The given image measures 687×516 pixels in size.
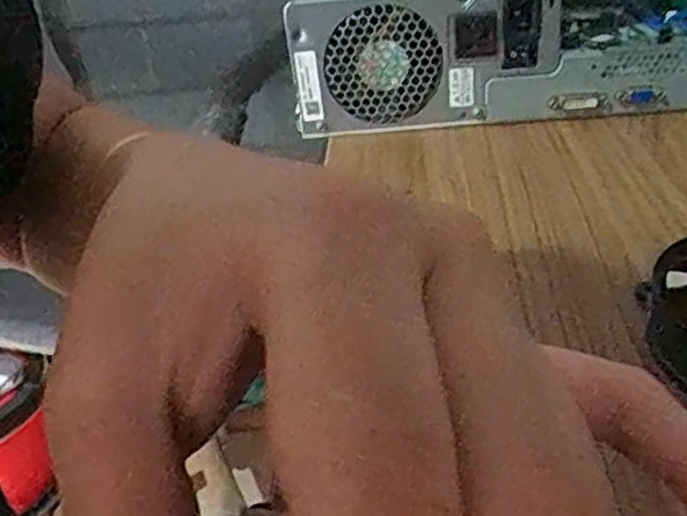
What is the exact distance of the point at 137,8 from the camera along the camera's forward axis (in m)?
1.213

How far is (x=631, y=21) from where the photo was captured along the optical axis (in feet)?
2.082

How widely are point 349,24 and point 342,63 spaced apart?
2.3 centimetres

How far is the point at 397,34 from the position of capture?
1.490 feet

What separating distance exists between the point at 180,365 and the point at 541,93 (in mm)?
390

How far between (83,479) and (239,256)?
0.039 m

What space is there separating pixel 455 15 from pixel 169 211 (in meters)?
0.367

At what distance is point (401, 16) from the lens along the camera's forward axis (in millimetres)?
445

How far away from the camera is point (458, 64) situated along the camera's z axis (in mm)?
460

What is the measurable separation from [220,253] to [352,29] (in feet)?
1.234

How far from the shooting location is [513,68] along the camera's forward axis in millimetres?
460

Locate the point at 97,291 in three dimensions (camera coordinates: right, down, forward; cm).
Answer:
(-4.0, 0.5, 12.5)

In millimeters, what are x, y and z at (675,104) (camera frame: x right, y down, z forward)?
(216, -100, 471)

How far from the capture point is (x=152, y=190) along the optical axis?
134 millimetres

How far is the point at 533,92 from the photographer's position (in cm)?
46.1

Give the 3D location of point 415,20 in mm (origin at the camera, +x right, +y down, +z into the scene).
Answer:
(44, -144, 446)

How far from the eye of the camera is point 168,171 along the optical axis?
0.134m
